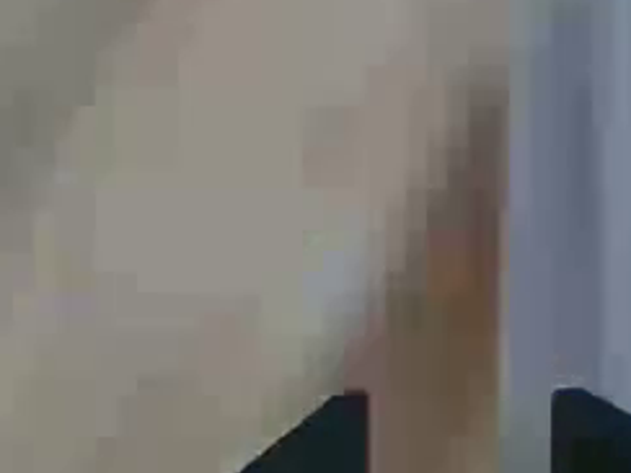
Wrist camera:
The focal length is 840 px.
Q1. Distance of the spot at pixel (241, 386) from the lens? Measure in cm.
A1. 17.1 cm

Q2. How far from the camera would you say the spot at pixel (65, 135) is? Measure in cm.
A2. 17.7 cm

Q3. how far between the spot at pixel (115, 241) and the spot at pixel (53, 445)
Measure in cm.
A3. 4.1 cm

Q4. distance from camera to the spot at pixel (115, 241)? Measure in cm.
A4. 17.3 cm

Q5. What's the camera depth reading for the spot at pixel (169, 306)? Measure in cm.
A5. 17.2 cm

Q6. What distance is the spot at pixel (71, 117) from the camera at? Measure in cm.
A6. 17.8 cm

Q7. Distance of the spot at pixel (71, 117) relative to the spot at pixel (234, 290)? Measure in cm.
A7. 4.8 cm

Q8. The spot at pixel (53, 445) — depth? Measure in cm.
A8. 16.0 cm

